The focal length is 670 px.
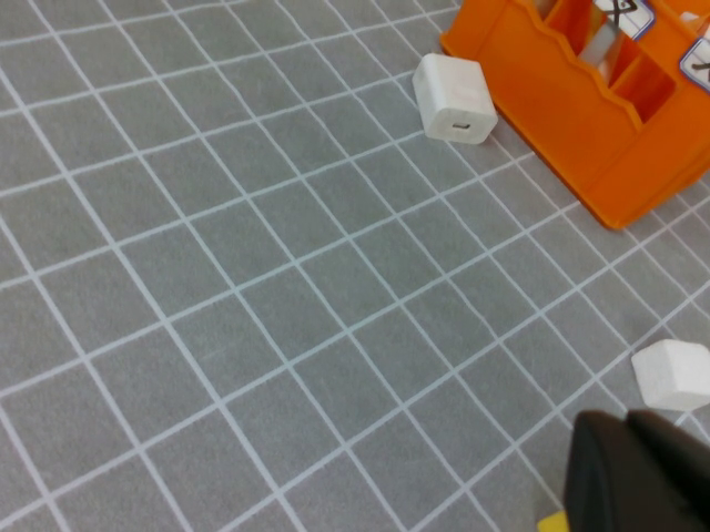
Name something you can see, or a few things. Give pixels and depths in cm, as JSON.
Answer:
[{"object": "white cube", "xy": [676, 374], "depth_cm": 37.9}, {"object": "holder", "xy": [577, 100], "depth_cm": 45.6}]

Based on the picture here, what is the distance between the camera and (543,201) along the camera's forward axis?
18.31 inches

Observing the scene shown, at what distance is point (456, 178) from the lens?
0.448m

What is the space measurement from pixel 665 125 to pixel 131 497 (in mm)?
359

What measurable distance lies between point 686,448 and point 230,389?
242 millimetres

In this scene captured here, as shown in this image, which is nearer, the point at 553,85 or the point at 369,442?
the point at 369,442

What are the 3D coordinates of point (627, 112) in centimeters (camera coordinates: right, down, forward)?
(17.3, -10.6, 42.7)

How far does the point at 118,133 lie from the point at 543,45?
0.925ft

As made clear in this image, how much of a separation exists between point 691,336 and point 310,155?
0.273 meters

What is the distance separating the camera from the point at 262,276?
355 millimetres

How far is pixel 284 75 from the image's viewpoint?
444 millimetres

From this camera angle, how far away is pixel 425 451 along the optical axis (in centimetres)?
33.2

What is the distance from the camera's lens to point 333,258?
37.7 cm

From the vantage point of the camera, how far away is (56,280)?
31.6 centimetres

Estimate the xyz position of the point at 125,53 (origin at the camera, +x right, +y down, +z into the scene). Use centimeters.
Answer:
(-13.6, -13.7, 40.8)

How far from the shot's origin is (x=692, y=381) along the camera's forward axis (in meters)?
0.379

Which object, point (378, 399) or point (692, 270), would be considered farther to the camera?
point (692, 270)

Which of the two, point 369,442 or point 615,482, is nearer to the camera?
point 615,482
